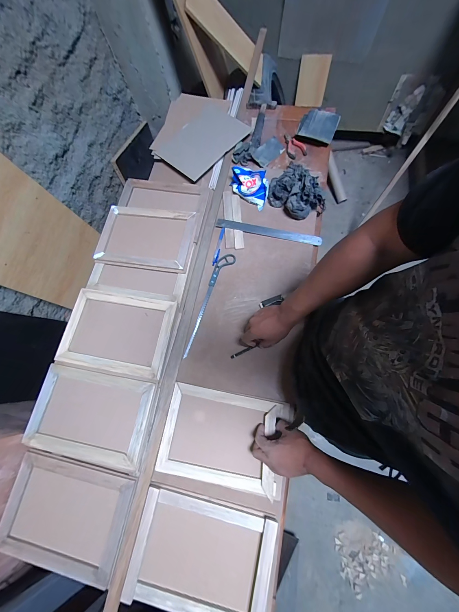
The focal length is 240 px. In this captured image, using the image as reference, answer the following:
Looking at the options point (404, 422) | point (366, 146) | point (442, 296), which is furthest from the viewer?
point (366, 146)

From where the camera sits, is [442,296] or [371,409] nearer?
[442,296]

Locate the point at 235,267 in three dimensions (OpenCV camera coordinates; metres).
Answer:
(0.018, -0.116, 0.719)

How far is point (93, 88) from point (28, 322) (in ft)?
2.951

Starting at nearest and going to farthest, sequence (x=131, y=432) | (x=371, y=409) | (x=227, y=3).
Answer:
(x=371, y=409) < (x=131, y=432) < (x=227, y=3)

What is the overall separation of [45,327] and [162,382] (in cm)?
47.5

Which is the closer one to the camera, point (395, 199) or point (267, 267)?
point (267, 267)

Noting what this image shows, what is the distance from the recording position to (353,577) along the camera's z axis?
3.469 ft

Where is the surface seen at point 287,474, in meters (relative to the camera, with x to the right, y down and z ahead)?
(0.121, 0.349, 0.498)

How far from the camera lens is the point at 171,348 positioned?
0.660 m

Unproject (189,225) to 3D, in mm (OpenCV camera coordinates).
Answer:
(-124, -250, 747)

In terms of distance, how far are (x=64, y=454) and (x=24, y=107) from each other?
0.973 meters

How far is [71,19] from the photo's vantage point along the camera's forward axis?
0.782 meters

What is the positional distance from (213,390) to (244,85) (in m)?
1.263

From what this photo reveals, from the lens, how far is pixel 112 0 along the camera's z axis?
812mm

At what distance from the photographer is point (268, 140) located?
83.3 cm

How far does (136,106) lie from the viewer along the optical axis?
1138 millimetres

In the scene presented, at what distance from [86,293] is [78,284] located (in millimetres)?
275

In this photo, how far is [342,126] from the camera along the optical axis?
1.792 metres

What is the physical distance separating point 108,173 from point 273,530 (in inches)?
53.15

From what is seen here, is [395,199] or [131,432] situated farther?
[395,199]

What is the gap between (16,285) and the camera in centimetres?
72.4

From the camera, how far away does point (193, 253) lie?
0.744 m
